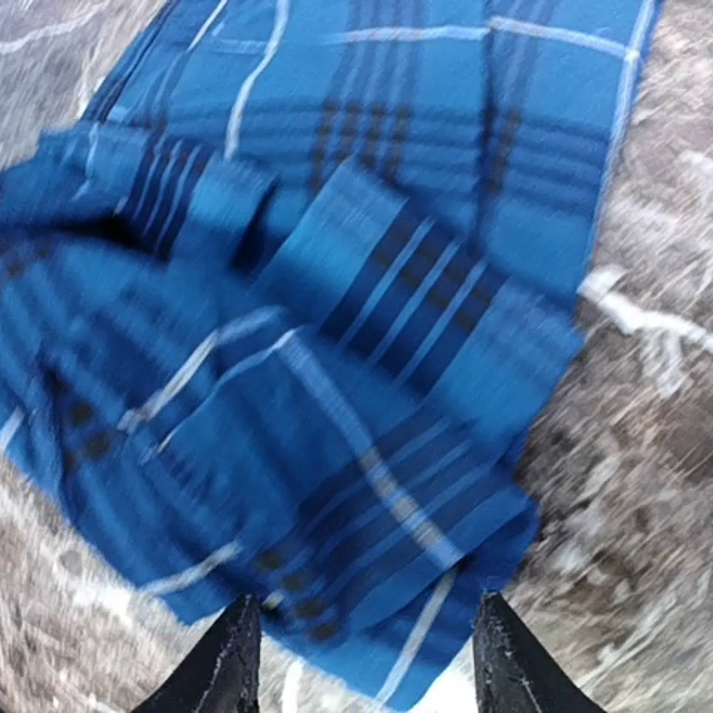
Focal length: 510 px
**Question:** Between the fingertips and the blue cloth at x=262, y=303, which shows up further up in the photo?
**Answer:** The blue cloth at x=262, y=303.

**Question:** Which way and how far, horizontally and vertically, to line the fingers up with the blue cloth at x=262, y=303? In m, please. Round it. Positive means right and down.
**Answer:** (-0.03, -0.04)

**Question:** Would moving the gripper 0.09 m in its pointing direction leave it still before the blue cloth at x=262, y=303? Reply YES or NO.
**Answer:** NO.

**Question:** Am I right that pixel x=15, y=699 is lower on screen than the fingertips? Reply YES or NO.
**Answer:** YES.

